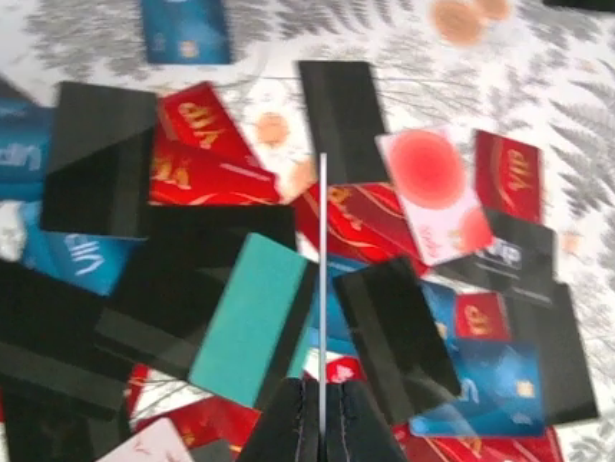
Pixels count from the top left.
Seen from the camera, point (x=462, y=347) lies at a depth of 14.4 inches.
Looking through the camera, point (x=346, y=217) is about 14.4 inches away.
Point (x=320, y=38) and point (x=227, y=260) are 6.4 inches apart.
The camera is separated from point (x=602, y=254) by 16.6 inches.
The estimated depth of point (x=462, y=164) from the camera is 15.9 inches.
